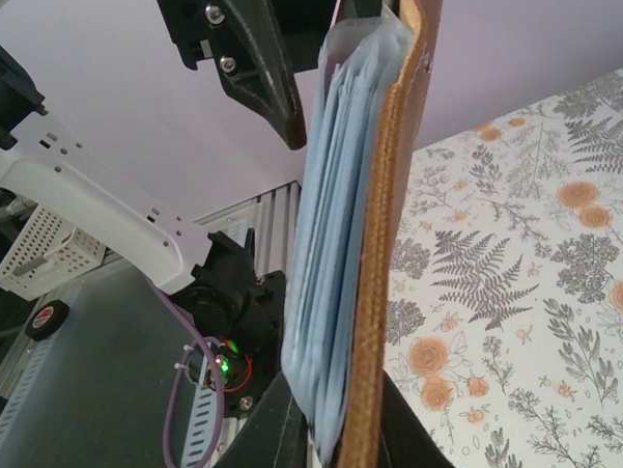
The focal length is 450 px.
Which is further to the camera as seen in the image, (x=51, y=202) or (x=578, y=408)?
(x=51, y=202)

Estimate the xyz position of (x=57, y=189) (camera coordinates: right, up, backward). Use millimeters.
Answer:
(-211, 37, -377)

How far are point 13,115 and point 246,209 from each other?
450 mm

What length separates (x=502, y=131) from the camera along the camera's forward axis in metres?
0.620

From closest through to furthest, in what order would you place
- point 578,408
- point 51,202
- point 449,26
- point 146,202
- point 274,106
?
point 274,106
point 578,408
point 51,202
point 146,202
point 449,26

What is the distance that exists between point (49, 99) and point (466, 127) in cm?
64.9

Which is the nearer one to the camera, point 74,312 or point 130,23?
point 130,23

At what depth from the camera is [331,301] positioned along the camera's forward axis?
0.071 m

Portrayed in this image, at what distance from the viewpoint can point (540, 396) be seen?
36.4 cm

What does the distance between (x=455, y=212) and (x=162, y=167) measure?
49.1cm

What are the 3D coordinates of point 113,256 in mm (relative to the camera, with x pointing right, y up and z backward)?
(-393, -45, -899)

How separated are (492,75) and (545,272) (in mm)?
343

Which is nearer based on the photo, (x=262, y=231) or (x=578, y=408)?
(x=578, y=408)

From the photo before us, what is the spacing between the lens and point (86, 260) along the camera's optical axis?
89.1 cm

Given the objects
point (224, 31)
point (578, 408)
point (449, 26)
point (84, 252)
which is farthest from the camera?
point (84, 252)

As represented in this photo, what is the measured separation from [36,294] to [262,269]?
1.870 ft

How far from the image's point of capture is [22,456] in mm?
615

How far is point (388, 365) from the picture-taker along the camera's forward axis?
1.486 feet

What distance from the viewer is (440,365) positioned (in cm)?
42.6

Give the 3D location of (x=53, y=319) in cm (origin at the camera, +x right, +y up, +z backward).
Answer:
(-45.6, -15.0, -80.1)

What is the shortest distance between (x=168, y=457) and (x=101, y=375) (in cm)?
22.9

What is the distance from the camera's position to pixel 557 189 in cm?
50.3

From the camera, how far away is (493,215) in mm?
521
